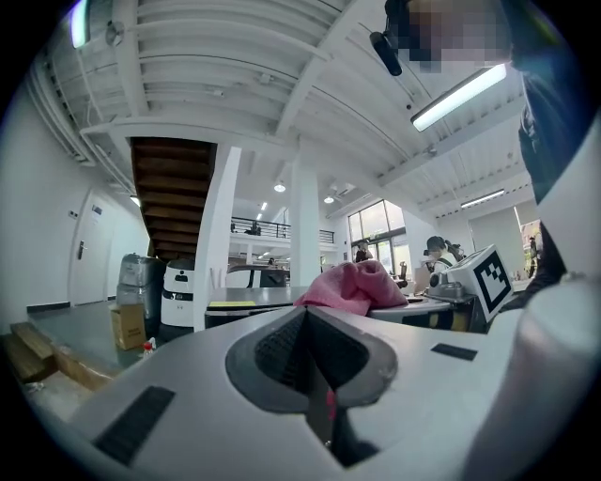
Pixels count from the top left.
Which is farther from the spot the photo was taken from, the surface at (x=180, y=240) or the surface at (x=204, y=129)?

the surface at (x=180, y=240)

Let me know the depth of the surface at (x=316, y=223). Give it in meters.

1.38 m

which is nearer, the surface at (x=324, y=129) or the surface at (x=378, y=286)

the surface at (x=378, y=286)

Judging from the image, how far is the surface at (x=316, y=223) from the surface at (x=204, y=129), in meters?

1.57 m

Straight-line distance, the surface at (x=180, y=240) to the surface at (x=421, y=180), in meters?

4.76 m

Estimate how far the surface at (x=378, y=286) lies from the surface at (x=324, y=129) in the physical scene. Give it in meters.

1.92 m

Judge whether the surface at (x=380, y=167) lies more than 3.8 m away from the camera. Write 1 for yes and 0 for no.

0

